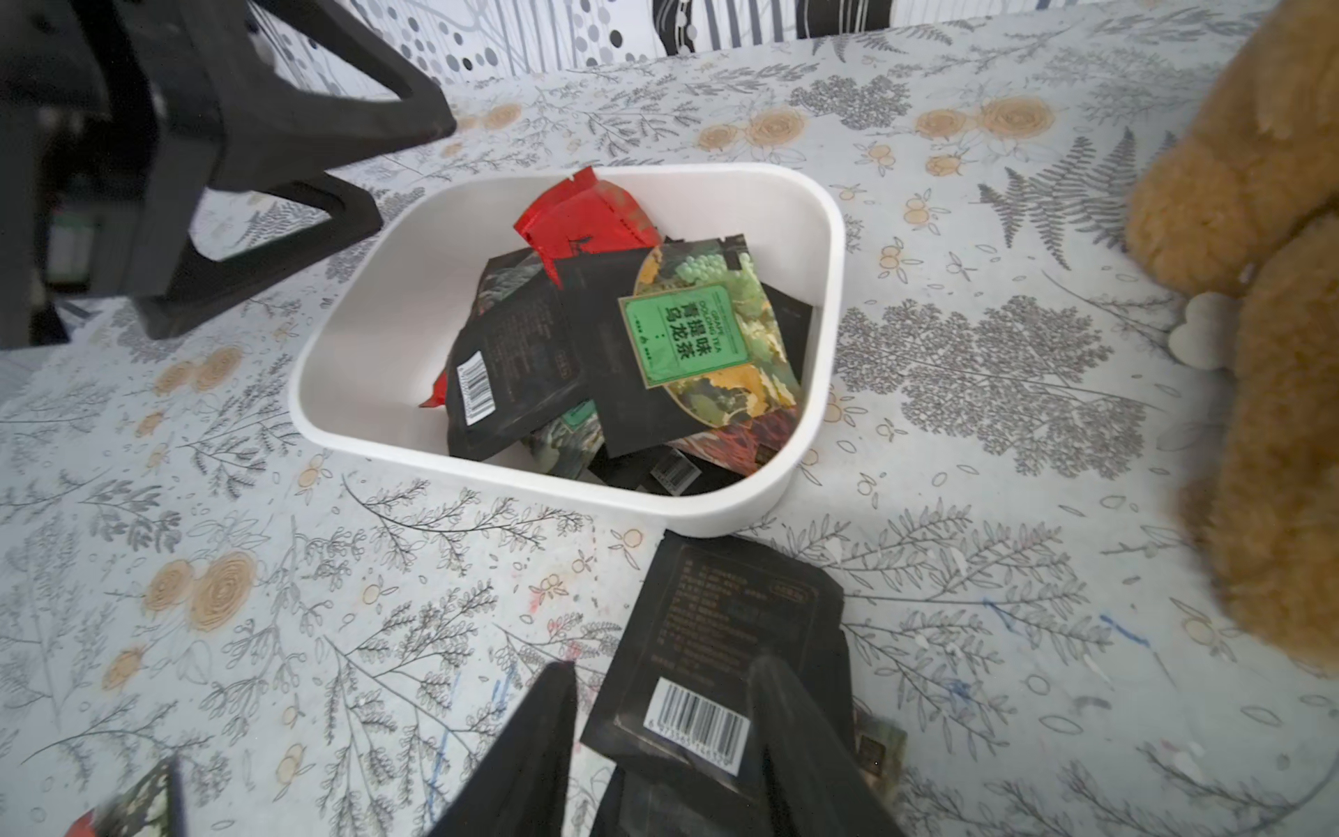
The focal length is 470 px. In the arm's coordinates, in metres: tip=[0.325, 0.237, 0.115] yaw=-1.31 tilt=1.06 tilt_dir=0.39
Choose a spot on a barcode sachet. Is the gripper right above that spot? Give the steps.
Barcode sachet: at (696, 637)
Where the gripper would land: (720, 713)
Gap right in the picture ≈ -0.009 m
Gap up in the picture ≈ 0.024 m
Picture right, in the arm's axes = (cos(yaw), sin(yaw)) = (cos(-1.31), sin(-1.31)) = (0.258, -0.966)
Picture up, in the arm's axes = (-sin(yaw), cos(yaw)) = (0.966, 0.258)
Move = gap right * picture right + gap up * picture up = -0.009 * (0.258, -0.966) + 0.024 * (0.966, 0.258) = (0.021, 0.015) m
Target = tip + move = (0.325, 0.237) + (0.021, 0.015) = (0.346, 0.252) m
Distance to move = sqrt(0.021^2 + 0.015^2) = 0.026 m
Lined up (within 0.02 m)? 0.026 >= 0.02, so no
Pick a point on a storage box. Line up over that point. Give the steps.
Storage box: at (363, 340)
Where the gripper would land: (720, 713)
Gap right in the picture ≈ -0.175 m
Gap up in the picture ≈ 0.158 m
Picture right, in the arm's axes = (cos(yaw), sin(yaw)) = (cos(-1.31), sin(-1.31)) = (0.258, -0.966)
Picture up, in the arm's axes = (-sin(yaw), cos(yaw)) = (0.966, 0.258)
Move = gap right * picture right + gap up * picture up = -0.175 * (0.258, -0.966) + 0.158 * (0.966, 0.258) = (0.107, 0.210) m
Target = tip + move = (0.325, 0.237) + (0.107, 0.210) = (0.432, 0.447) m
Distance to move = sqrt(0.107^2 + 0.210^2) = 0.236 m
Lined up to begin with (within 0.02 m)? 0.236 >= 0.02, so no
